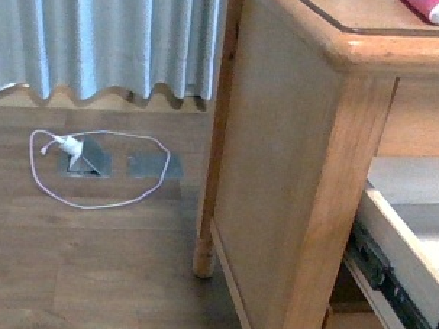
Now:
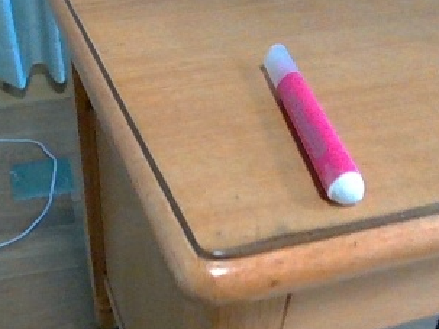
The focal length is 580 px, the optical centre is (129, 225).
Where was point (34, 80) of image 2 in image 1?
[154, 96]
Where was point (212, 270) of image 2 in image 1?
[350, 41]
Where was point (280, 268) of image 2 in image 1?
[394, 45]
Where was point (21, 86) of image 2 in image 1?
[145, 96]
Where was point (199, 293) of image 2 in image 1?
[340, 51]
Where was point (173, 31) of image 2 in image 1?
out of view
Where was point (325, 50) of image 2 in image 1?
out of view
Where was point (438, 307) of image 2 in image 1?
out of view
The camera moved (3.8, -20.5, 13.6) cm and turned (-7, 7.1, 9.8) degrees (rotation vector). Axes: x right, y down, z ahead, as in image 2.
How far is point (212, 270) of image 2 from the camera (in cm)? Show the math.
Same point in image 1: (350, 41)
Lens distortion: small
Corrected for the turn = (350, 41) rotated by (7, -7.1, -9.8) degrees = (240, -62)
Shift in y = -62 - 270 = -332 px
Pixels from centre = -62 - 225 = -287 px
Depth = (focal length * move down - pixels from centre * move ahead) / shift = (580 * (-20.5) - (-287) * 13.6) / (-332) = (-11890 - (-3903.2)) / (-332) = -7986.8 / (-332) = 24.1 cm
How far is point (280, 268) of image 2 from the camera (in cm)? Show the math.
Same point in image 1: (394, 45)
Lens distortion: small
Corrected for the turn = (394, 45) rotated by (7, -7.1, -9.8) degrees = (283, -63)
Shift in y = -63 - 268 = -331 px
Pixels from centre = -63 - 225 = -288 px
Depth = (focal length * move down - pixels from centre * move ahead) / shift = (580 * (-20.5) - (-288) * 13.6) / (-331) = (-11890 - (-3916.8)) / (-331) = -7973.2 / (-331) = 24.1 cm
